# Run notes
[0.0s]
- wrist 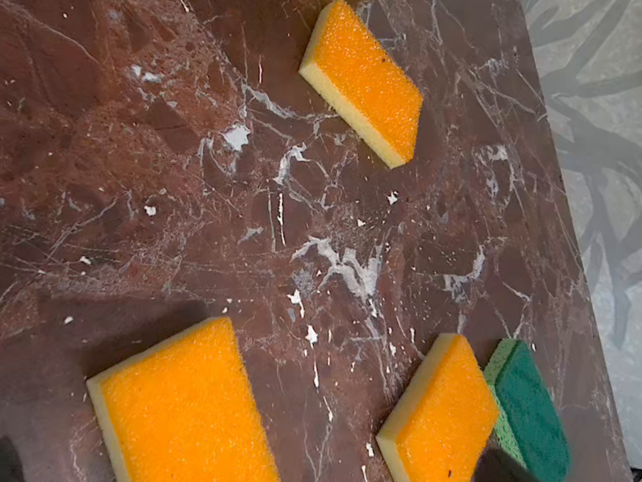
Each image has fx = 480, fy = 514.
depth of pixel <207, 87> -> Roughly 277 mm from the viewpoint.
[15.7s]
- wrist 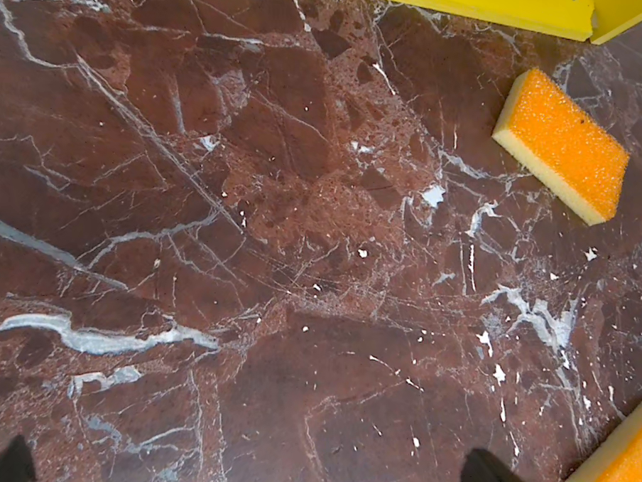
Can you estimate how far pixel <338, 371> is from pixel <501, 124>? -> Roughly 235 mm in a straight line.
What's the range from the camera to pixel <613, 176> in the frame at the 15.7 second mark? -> That's 442 mm.
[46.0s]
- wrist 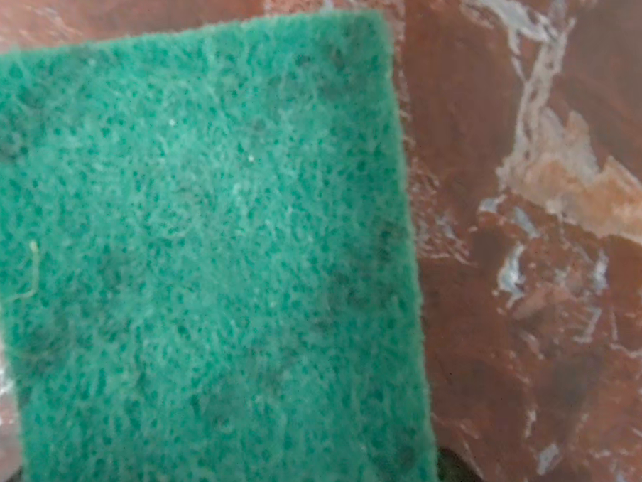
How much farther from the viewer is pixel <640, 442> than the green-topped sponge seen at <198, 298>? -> 43 mm.
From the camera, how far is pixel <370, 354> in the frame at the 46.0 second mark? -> Around 80 mm.
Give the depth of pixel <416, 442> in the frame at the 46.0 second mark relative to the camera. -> Depth: 83 mm.
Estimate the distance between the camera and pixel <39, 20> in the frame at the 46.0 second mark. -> Close to 83 mm.
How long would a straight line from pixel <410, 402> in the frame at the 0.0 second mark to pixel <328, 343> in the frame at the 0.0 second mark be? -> My estimate is 77 mm.
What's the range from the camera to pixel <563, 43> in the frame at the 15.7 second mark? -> 488 mm.
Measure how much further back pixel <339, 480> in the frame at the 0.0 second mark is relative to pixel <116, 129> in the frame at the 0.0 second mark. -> Pixel <339, 480> in the frame at the 0.0 second mark is farther by 74 mm.
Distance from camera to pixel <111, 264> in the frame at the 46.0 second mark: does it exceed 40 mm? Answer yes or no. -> yes
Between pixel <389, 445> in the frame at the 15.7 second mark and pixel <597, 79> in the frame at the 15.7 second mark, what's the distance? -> About 389 mm apart.
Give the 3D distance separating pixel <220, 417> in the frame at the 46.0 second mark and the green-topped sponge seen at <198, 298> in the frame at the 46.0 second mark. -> About 18 mm apart.
